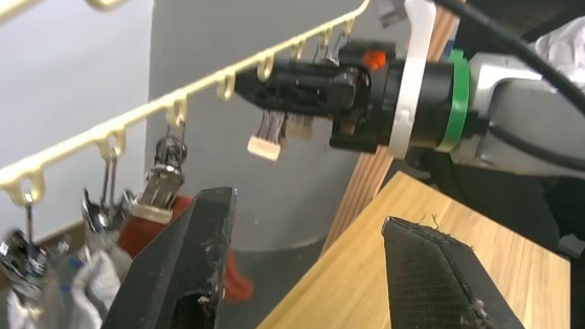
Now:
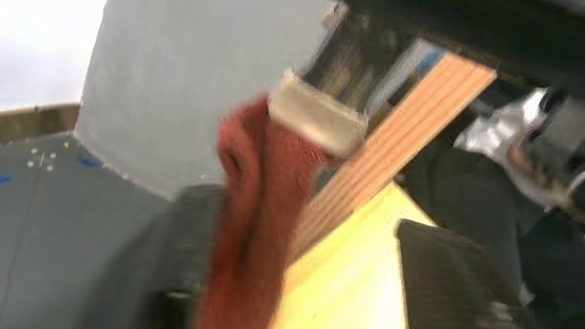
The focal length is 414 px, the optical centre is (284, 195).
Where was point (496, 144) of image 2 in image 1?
hidden
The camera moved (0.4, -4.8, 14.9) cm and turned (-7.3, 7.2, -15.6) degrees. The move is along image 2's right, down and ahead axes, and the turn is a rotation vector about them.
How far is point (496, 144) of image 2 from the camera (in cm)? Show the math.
Match in image 1: hidden, so can't triangulate
Estimated depth ≈ 109.6 cm
